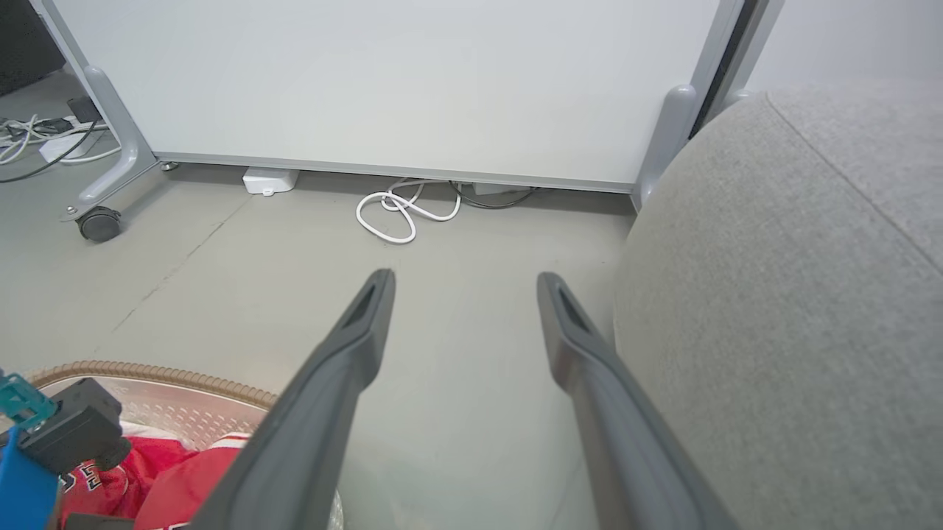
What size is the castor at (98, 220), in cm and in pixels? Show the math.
Real size ≈ 6.1 cm
Opposite edges: (92, 208), (108, 240)
Size in pixels = √((108 − 92)² + (240 − 208)²) = 36 px
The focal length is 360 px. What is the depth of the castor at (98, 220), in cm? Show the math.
Depth = focal length × real size ÷ size in pixels = 360 × 6.1 ÷ 36 = 61.0 cm
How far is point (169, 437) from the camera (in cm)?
33.9
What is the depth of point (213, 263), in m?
0.589
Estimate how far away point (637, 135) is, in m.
0.546
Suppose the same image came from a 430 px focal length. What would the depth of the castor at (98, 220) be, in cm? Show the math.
Depth = focal length × real size ÷ size in pixels = 430 × 6.1 ÷ 36 = 72.9 cm
